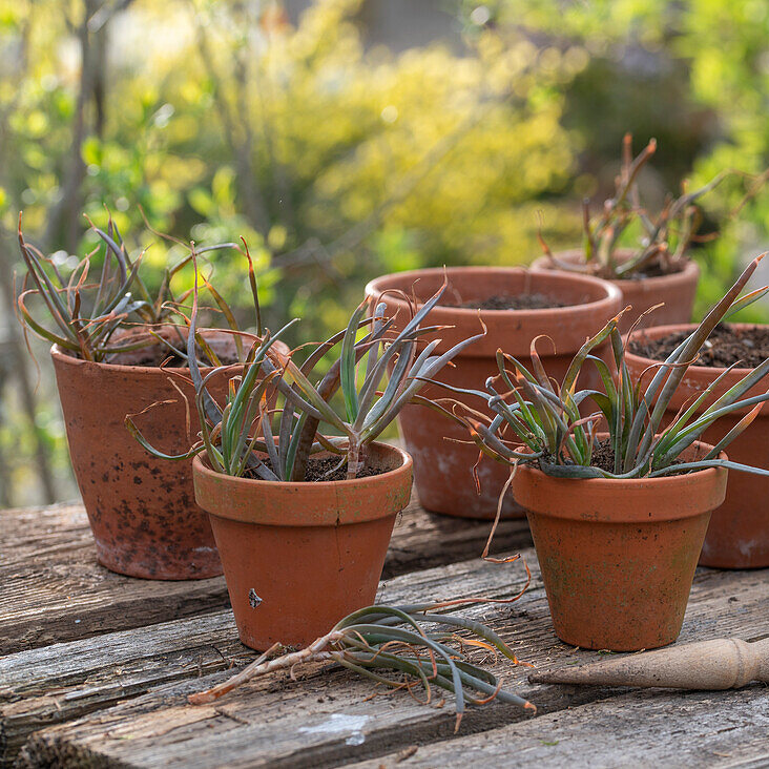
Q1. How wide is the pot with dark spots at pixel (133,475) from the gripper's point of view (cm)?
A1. Approx. 11.9 centimetres.

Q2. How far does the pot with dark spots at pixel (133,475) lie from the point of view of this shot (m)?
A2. Approx. 0.880 metres.

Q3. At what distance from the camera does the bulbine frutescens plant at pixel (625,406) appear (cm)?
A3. Approx. 80.5 centimetres.

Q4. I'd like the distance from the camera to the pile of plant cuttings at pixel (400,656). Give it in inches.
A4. Approx. 31.0 inches.

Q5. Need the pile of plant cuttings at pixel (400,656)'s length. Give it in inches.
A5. Approx. 6.1 inches.

